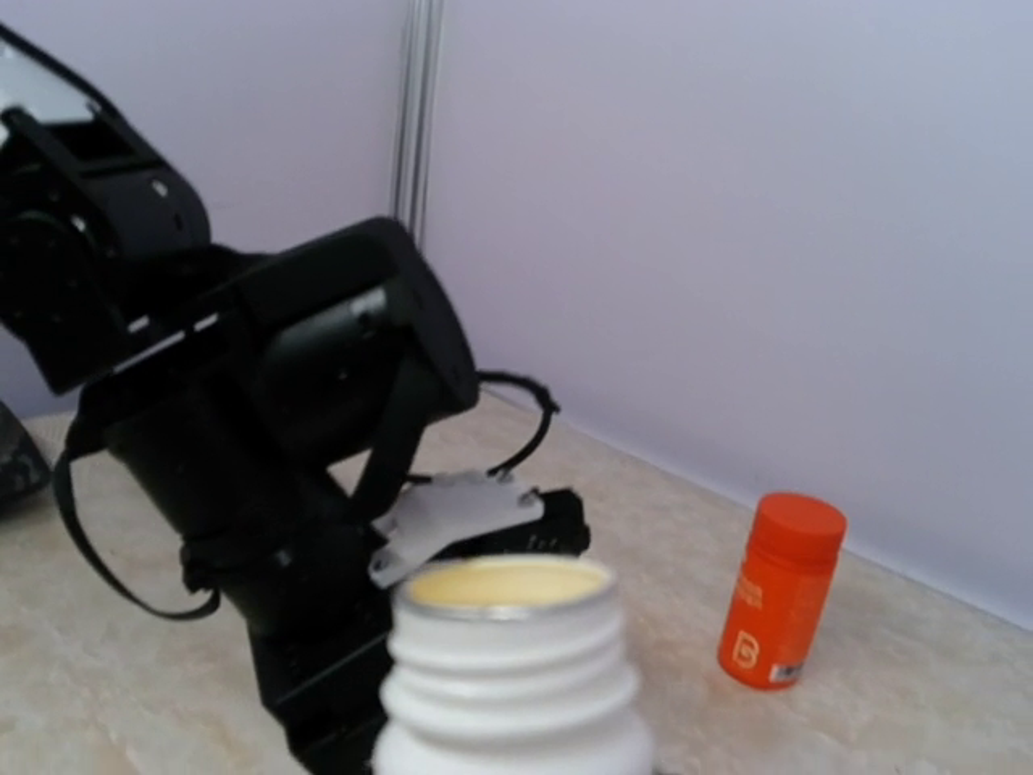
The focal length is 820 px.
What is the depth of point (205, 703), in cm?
39.4
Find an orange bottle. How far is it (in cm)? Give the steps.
Location: (798, 532)
Edge pixels: (738, 579), (824, 603)
Apparent size = √((824 - 738)² + (603 - 579)²) = 89 px
Actual size ≈ 5.0 cm
Depth = focal length · actual size / apparent size = 820 · 5.0 / 89 = 46.1 cm
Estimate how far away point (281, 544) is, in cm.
26.6
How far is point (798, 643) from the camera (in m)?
0.443
